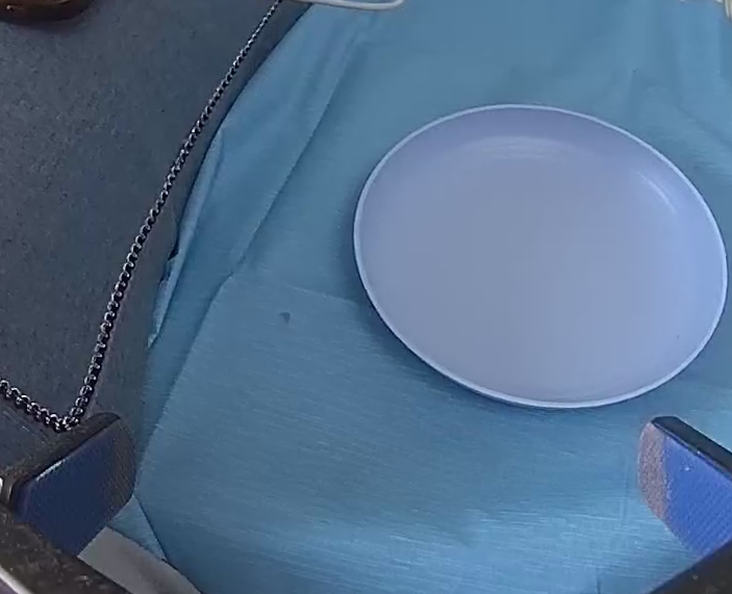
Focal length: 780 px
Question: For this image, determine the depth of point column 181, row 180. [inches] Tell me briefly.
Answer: Roughly 15.8 in.

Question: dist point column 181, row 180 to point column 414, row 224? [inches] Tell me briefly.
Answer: Roughly 5.0 in.

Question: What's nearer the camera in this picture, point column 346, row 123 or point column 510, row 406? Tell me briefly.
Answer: Pretty sure it's point column 510, row 406.

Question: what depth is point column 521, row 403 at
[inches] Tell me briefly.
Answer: Somewhere near 13.2 in.

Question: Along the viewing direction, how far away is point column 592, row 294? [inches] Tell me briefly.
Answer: 14.9 in from the camera.

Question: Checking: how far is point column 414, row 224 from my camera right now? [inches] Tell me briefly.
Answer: It's about 15.8 in away.

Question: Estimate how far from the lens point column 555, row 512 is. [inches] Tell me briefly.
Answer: Roughly 12.4 in from the viewpoint.

